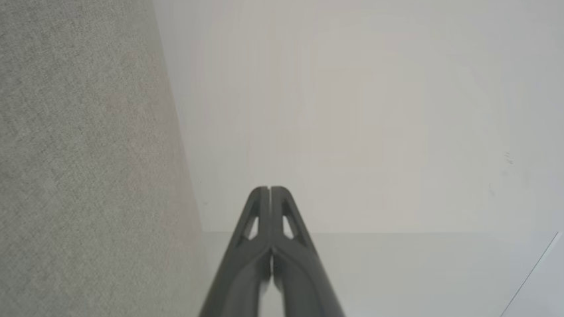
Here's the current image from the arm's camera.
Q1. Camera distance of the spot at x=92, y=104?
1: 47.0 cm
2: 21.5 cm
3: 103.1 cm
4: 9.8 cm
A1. 2

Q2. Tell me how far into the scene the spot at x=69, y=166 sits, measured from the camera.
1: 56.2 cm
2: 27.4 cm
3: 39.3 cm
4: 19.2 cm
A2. 4

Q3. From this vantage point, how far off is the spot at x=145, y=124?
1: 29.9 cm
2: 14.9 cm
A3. 1

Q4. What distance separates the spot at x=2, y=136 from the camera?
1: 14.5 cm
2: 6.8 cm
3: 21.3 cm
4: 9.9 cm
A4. 1

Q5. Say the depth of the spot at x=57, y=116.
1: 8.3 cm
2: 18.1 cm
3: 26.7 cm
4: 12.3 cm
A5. 2

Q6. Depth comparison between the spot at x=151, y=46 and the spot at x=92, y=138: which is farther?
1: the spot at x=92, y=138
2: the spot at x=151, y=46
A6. 2

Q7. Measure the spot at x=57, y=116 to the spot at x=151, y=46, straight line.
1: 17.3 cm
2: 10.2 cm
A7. 1

